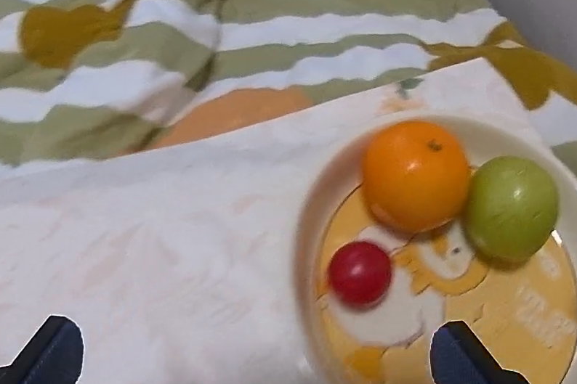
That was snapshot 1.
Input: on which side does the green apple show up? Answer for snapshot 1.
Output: right
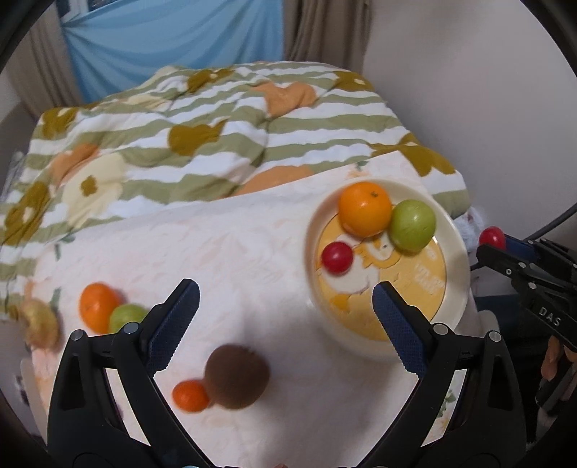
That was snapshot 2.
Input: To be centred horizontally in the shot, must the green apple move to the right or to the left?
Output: left
